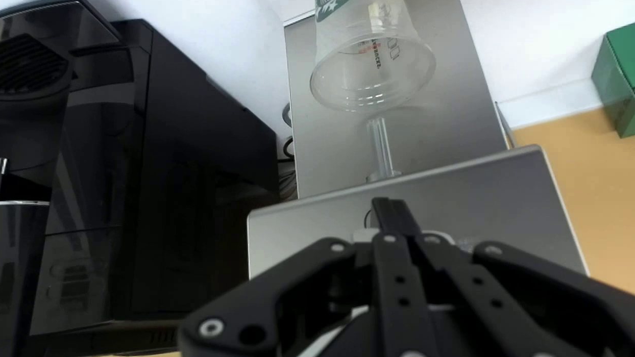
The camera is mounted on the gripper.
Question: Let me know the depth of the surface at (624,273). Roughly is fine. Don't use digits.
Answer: Fifty-two centimetres

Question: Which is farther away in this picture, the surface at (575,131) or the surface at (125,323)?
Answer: The surface at (575,131)

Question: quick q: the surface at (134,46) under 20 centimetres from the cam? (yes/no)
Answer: No

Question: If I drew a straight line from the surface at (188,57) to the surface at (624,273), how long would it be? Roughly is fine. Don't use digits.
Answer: Sixty-six centimetres

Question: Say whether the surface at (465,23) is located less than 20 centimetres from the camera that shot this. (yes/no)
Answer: No

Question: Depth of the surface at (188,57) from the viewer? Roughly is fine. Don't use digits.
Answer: Forty-seven centimetres

